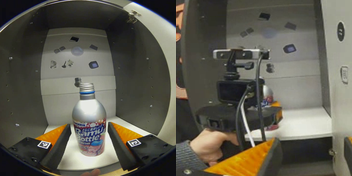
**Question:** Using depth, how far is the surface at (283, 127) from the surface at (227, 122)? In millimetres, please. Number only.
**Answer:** 324

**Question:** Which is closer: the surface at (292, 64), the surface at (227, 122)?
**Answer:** surface at (227, 122)

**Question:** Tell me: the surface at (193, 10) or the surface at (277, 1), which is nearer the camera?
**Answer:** surface at (193, 10)

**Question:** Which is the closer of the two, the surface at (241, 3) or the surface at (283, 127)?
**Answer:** surface at (283, 127)

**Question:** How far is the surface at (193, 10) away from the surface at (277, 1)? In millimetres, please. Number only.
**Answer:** 387

